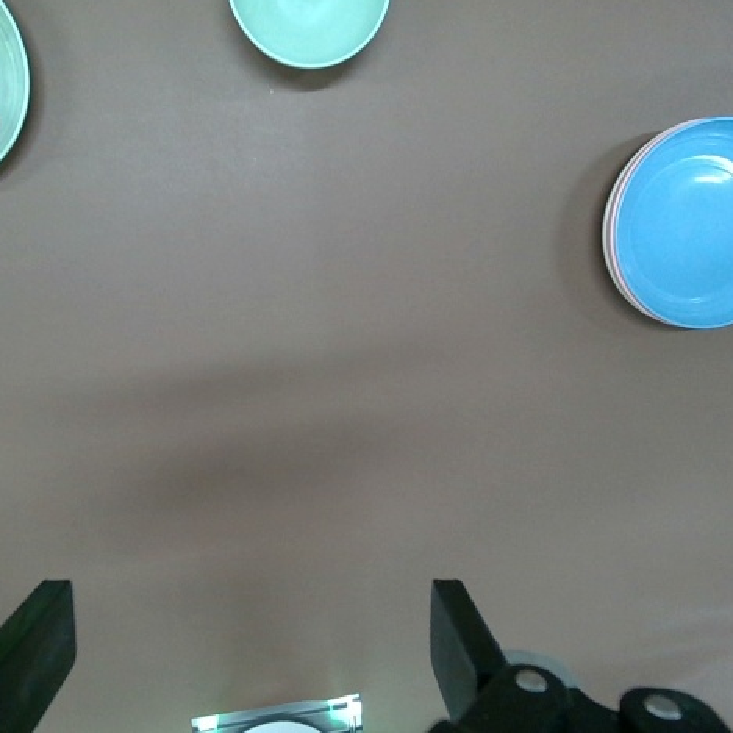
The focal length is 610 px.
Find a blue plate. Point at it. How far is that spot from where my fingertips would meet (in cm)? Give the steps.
Where the fingertips would meet: pixel (254, 593), depth ≈ 16.4 cm
Blue plate: pixel (702, 210), depth ≈ 59.6 cm
Ahead = object depth - fingertip depth = 59.6 - 16.4 = 43.2 cm
Right of the fingertips ≈ 41.8 cm
Down from the fingertips ≈ -21.6 cm
Distance = sqrt(ahead^2 + right^2 + down^2) = sqrt(43.2^2 + 41.8^2 + (-21.6)^2) = 63.9 cm
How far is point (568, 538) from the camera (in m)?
0.677
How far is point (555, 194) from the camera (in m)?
0.592
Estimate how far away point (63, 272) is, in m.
0.568
